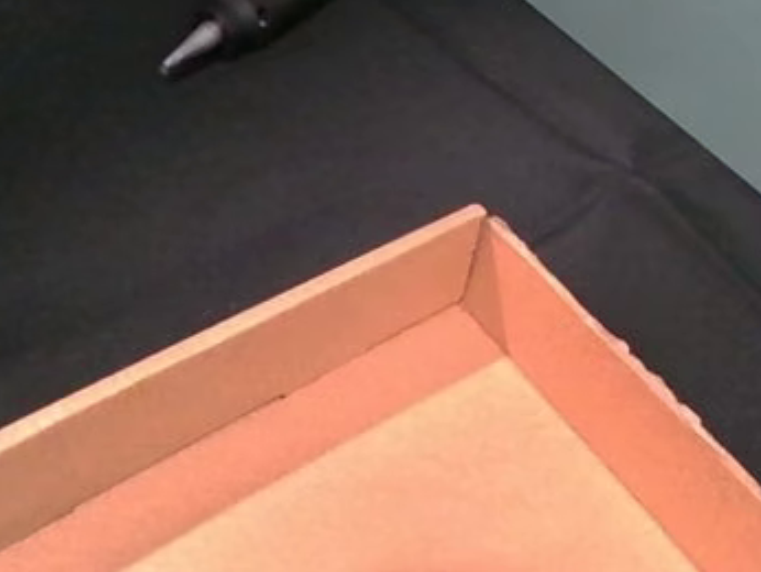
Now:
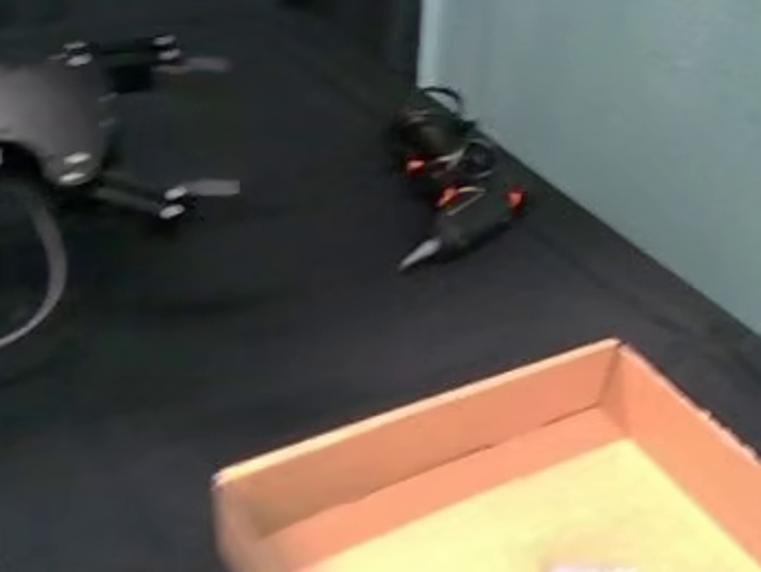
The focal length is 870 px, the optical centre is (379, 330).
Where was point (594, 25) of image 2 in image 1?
out of view
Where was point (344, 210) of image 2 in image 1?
out of view
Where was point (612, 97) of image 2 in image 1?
out of view
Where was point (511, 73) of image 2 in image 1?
out of view
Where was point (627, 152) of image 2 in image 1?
out of view
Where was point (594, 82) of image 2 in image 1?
out of view
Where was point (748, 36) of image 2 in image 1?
out of view
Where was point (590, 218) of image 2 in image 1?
out of view
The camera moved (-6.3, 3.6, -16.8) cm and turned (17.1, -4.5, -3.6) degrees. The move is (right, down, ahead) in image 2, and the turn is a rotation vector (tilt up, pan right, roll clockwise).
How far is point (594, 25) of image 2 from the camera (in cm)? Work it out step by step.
Same point in image 1: out of view, so can't triangulate
Depth by eye ≈ 89.5 cm
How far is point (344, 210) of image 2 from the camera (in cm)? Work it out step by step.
Same point in image 1: out of view, so can't triangulate
Depth by eye ≈ 55.1 cm
